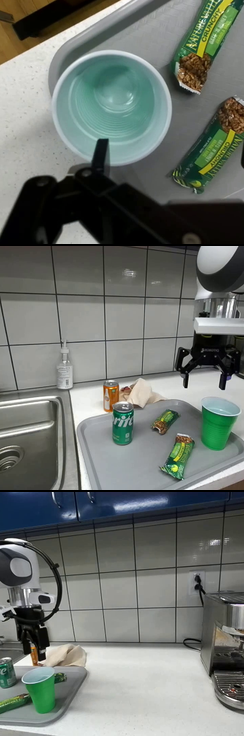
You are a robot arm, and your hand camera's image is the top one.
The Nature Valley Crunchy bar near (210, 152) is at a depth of 30 cm.
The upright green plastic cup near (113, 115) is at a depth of 29 cm.
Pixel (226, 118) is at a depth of 29 cm.
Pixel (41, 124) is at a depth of 32 cm.
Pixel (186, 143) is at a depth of 32 cm.
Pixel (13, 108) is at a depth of 32 cm.
